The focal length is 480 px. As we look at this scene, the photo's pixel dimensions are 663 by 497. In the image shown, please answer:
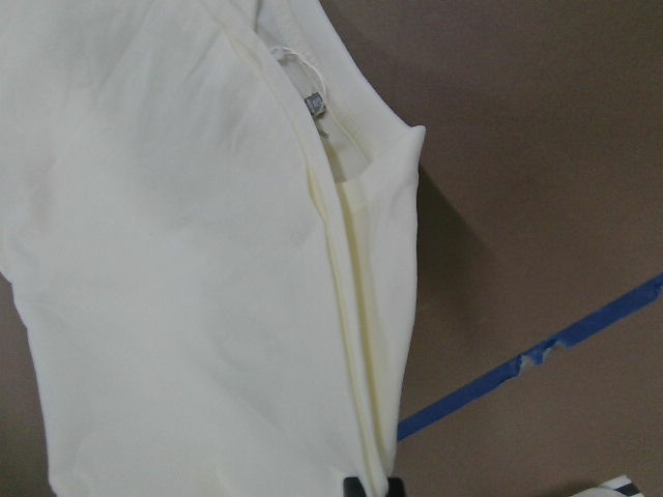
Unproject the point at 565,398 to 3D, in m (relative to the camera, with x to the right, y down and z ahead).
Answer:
(0.125, 0.082, 0.258)

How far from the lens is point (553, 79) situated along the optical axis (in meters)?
0.235

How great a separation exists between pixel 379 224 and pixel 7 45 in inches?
12.90

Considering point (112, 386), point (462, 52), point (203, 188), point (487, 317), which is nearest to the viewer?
point (462, 52)

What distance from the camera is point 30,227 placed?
362 mm

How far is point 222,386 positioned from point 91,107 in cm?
21.2

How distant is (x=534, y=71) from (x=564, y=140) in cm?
3.7

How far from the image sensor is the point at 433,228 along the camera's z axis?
26.9 cm

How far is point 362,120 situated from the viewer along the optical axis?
0.862 feet

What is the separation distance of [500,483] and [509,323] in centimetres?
9.7

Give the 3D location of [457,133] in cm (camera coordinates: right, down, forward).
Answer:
(6.6, -6.1, 25.5)

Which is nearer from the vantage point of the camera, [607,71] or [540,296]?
[607,71]

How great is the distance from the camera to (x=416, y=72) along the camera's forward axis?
0.843ft

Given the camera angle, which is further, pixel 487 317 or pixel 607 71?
pixel 487 317

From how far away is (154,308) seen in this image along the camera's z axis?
31.5 centimetres

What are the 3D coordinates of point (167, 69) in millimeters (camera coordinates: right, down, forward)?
(-105, -113, 304)

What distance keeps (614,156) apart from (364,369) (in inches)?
6.51

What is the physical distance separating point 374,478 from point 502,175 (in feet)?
0.554

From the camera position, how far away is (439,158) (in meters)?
0.261

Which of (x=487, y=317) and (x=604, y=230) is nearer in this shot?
(x=604, y=230)

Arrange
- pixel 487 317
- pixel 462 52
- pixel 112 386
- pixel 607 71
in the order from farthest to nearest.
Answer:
pixel 112 386
pixel 487 317
pixel 462 52
pixel 607 71

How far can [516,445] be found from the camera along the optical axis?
272 millimetres

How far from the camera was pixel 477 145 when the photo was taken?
253 millimetres
